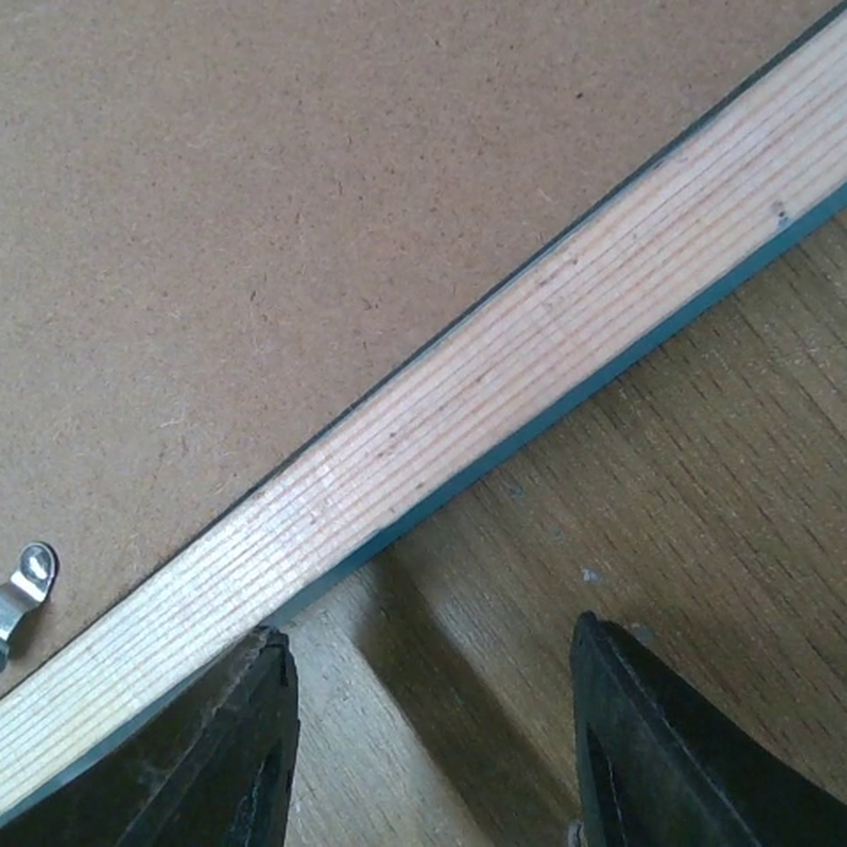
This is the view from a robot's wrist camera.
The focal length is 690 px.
Input: can u tell if the small metal clip near (11, 606) is left or right of gripper
Output: To center on the small metal clip near (11, 606), the arm must translate left.
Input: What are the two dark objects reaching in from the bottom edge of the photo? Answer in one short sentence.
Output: They are the fingers of the gripper.
Input: what depth is the rail near (447, 424) at
Output: The distance from the camera to the rail near (447, 424) is 0.099 meters.
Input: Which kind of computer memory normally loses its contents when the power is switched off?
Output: RAM
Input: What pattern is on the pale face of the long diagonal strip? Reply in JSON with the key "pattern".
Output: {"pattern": "parallel stripes running lengthwise"}
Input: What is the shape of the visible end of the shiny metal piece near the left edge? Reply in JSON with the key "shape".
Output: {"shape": "rounded"}
